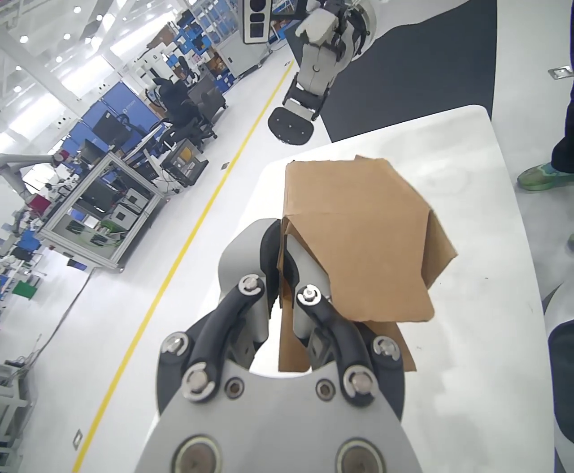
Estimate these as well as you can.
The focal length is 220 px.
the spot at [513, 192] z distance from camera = 0.30 metres
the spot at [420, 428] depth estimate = 0.23 metres
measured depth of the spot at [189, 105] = 3.40 metres
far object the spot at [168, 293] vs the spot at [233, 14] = the spot at [233, 14]
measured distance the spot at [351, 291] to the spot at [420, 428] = 0.27 metres
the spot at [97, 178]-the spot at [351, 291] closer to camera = the spot at [351, 291]
